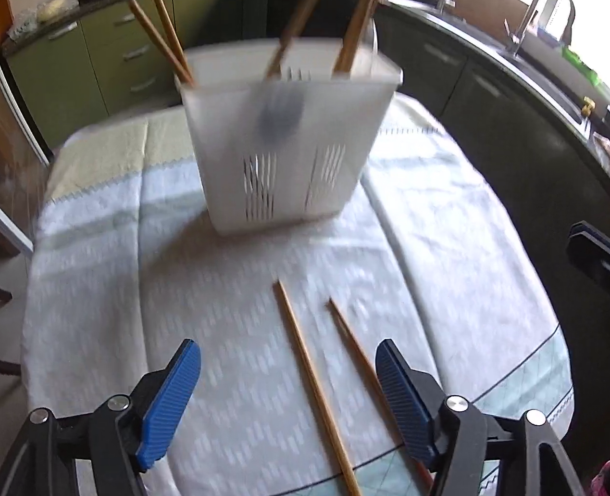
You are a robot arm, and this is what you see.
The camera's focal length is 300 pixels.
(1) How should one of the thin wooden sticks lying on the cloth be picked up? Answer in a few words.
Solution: Pinch gently across its middle.
(2) Tell me how much more distant the woven tablecloth seen at (x=107, y=291) is than the utensil holder seen at (x=290, y=143). A rough figure will do.
Solution: 3 cm
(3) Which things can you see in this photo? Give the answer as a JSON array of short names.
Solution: ["white slotted container", "wooden sticks", "tablecloth", "table", "green cabinets", "dark cabinets", "sink", "faucet", "gripper fingers"]
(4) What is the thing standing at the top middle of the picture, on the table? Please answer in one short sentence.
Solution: It is a white plastic container with slots in its sides.
